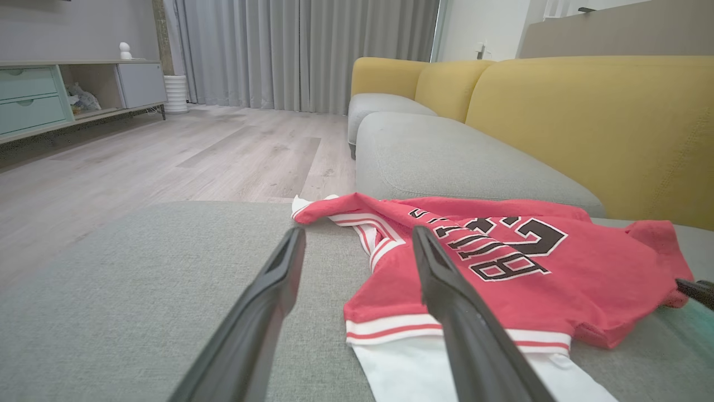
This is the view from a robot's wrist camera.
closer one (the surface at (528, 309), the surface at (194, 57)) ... surface at (528, 309)
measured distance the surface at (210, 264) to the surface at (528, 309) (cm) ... 28.5
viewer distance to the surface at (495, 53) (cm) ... 178.8
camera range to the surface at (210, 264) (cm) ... 26.1
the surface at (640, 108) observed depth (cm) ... 60.2
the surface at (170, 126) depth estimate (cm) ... 220.8
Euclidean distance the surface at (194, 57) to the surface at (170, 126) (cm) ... 141.4
